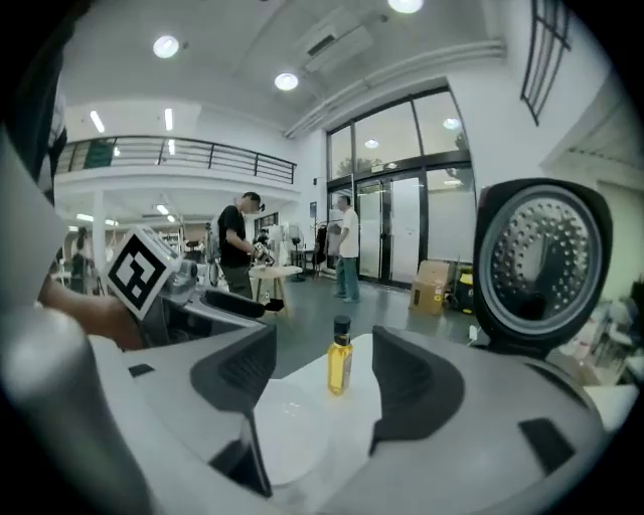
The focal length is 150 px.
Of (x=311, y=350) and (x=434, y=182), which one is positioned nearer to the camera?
(x=311, y=350)

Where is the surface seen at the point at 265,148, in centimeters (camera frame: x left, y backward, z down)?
(175.5, -391.6, -325.8)

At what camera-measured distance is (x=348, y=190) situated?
3791 mm

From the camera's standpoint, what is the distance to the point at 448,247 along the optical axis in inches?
91.43

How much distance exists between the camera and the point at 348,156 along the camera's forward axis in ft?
12.056

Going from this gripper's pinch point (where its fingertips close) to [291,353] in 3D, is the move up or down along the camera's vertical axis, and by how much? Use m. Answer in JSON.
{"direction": "down", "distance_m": 0.957}

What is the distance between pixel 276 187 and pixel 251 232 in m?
4.257

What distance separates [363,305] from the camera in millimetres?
2423

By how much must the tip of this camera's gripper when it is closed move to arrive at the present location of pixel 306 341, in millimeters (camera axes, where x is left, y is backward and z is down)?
(176, -1468, 930)

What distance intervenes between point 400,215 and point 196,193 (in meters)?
5.004

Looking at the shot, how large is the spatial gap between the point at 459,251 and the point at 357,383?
9.973 ft

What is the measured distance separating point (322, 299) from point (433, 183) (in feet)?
10.153

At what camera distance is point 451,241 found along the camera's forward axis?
89.43 inches

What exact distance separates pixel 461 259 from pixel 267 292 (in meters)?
3.687

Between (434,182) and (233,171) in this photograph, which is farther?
(233,171)

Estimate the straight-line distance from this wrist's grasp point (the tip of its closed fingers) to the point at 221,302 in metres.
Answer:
0.173

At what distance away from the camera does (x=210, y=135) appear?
2804 millimetres

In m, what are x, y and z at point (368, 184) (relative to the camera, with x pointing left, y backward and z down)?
(-1.110, -3.374, -1.691)

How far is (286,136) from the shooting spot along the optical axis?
4.332m

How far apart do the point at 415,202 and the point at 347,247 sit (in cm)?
177.9

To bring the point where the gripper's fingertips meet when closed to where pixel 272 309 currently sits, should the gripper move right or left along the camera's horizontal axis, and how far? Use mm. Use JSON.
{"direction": "left", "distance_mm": 600}

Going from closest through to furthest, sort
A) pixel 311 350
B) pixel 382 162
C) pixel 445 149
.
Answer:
pixel 311 350
pixel 445 149
pixel 382 162

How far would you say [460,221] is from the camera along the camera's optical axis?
2.122 meters

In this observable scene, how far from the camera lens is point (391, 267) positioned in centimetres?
317.8

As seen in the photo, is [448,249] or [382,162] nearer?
[448,249]

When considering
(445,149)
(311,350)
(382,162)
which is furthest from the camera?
(382,162)

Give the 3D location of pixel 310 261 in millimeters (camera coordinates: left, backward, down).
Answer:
(354, -4379, 181)
